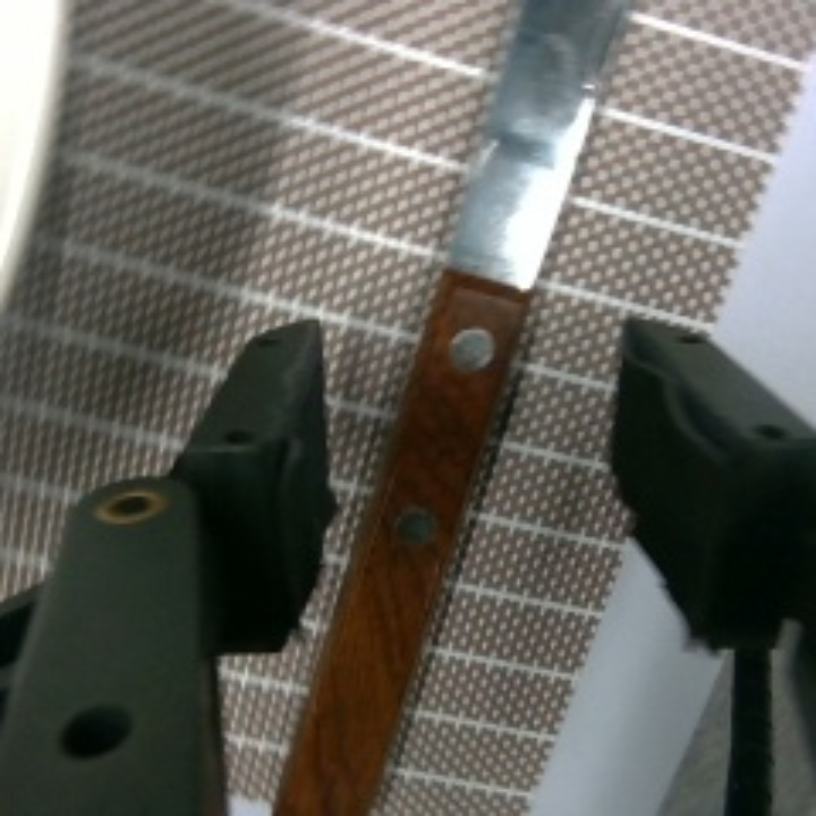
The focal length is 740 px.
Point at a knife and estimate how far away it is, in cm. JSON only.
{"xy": [433, 474], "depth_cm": 11.4}
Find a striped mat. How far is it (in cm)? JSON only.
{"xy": [212, 188], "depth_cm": 10.3}
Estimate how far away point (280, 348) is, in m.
0.09
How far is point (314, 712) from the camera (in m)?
0.13
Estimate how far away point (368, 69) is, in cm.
9.9
